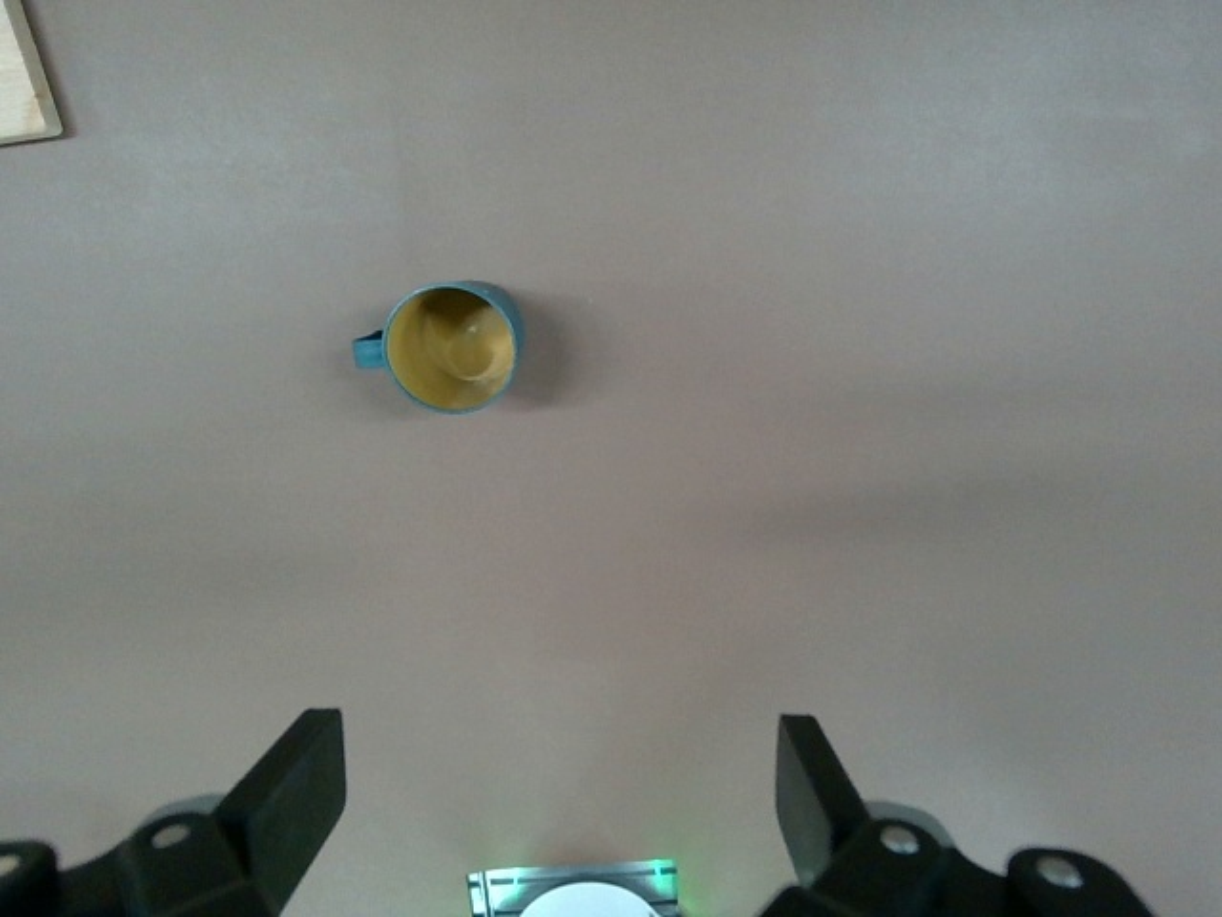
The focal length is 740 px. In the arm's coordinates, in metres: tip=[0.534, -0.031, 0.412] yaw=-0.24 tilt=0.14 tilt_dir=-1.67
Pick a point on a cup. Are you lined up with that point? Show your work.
Cup: pixel (451, 339)
Going straight down, the gripper lands at: (584, 401)
Error right in the picture ~ -0.097 m
Error up in the picture ~ 0.049 m
Picture right, in the arm's axes = (cos(yaw), sin(yaw)) = (cos(-0.24), sin(-0.24)) = (0.971, -0.238)
Picture up, in the arm's axes = (-sin(yaw), cos(yaw)) = (0.238, 0.971)
Move = error right * picture right + error up * picture up = -0.097 * (0.971, -0.238) + 0.049 * (0.238, 0.971) = (-0.083, 0.071) m
Goal = tip + move = (0.534, -0.031) + (-0.083, 0.071) = (0.451, 0.040) m
Distance to move = sqrt((-0.083)**2 + 0.071**2) = 0.109 m
Lined up (within 0.02 m)? 0.109 >= 0.02, so no
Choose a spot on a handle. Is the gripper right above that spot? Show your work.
Handle: pixel (367, 348)
Going straight down, the gripper lands at: (584, 401)
Error right in the picture ~ -0.135 m
Error up in the picture ~ 0.051 m
Picture right, in the arm's axes = (cos(yaw), sin(yaw)) = (cos(-0.24), sin(-0.24)) = (0.971, -0.238)
Picture up, in the arm's axes = (-sin(yaw), cos(yaw)) = (0.238, 0.971)
Move = error right * picture right + error up * picture up = -0.135 * (0.971, -0.238) + 0.051 * (0.238, 0.971) = (-0.119, 0.082) m
Goal = tip + move = (0.534, -0.031) + (-0.119, 0.082) = (0.415, 0.051) m
Distance to move = sqrt((-0.119)**2 + 0.082**2) = 0.145 m
Lined up (within 0.02 m)? 0.145 >= 0.02, so no
